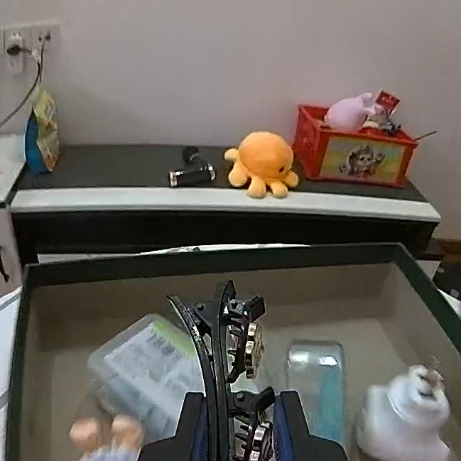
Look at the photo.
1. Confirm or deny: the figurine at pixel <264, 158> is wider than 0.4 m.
no
